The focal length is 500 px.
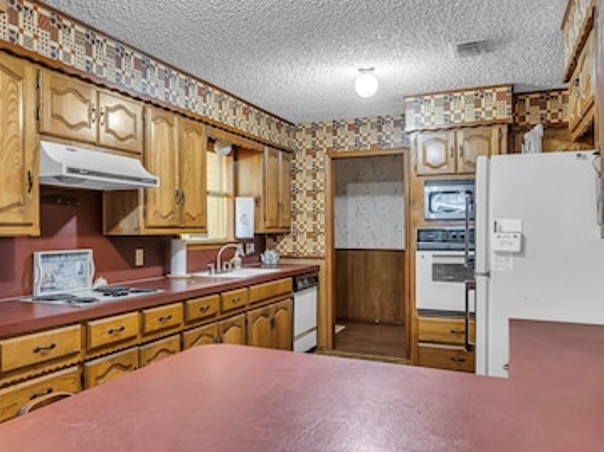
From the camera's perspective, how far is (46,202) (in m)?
2.73

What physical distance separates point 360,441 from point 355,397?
231mm

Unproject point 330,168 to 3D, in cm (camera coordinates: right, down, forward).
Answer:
(28, -58, 518)

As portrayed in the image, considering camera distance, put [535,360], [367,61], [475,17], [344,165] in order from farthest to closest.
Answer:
[344,165], [367,61], [475,17], [535,360]

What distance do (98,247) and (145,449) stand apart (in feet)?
8.35

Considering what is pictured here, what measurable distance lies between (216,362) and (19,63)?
5.94ft

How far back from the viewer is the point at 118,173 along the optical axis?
8.67ft

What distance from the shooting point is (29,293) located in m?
2.63

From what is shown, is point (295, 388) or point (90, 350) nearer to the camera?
point (295, 388)

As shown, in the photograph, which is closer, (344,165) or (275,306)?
(275,306)

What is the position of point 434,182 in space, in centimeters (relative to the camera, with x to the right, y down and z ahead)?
(110, -36, 425)

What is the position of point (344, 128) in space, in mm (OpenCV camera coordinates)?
(416, -989, 5144)

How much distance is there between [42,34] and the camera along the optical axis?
2.46m

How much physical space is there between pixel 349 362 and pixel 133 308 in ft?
5.01

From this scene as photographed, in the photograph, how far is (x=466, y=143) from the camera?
418 centimetres

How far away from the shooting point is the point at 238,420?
97 cm

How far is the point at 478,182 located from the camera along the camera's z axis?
2.66 m

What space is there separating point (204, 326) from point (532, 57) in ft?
9.06

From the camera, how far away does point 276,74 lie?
11.9 ft

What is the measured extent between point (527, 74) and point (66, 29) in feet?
10.2

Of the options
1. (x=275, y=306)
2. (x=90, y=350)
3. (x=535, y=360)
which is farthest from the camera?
(x=275, y=306)

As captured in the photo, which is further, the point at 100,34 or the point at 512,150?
the point at 512,150

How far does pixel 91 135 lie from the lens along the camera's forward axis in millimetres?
2685
